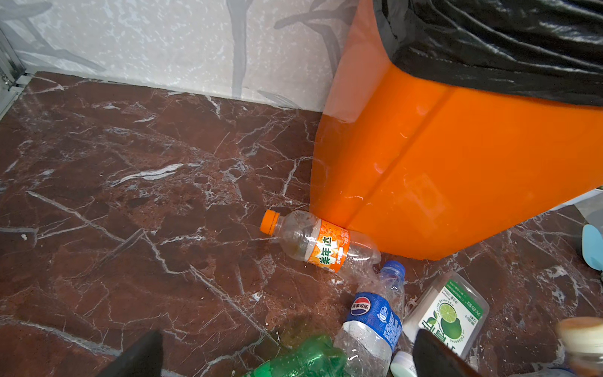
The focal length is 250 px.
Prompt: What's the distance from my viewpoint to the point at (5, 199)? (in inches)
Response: 11.5 in

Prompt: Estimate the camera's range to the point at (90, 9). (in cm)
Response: 39.4 cm

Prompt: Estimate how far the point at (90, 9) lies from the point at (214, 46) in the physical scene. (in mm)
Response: 191 mm

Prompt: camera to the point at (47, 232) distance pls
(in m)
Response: 0.284 m

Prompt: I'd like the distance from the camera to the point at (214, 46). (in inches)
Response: 18.1 in

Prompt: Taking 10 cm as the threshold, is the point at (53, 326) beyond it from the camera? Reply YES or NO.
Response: YES

